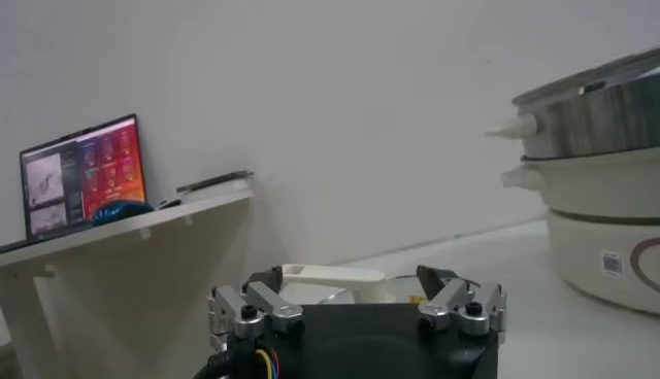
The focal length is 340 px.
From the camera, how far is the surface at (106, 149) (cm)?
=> ~89.1 centimetres.
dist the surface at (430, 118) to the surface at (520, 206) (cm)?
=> ~25.0 centimetres.
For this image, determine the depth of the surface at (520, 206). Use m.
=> ~0.676 metres.
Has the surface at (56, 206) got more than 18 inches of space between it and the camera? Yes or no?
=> Yes.
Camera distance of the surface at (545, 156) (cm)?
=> ~33.9 centimetres.
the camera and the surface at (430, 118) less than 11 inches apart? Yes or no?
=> No.
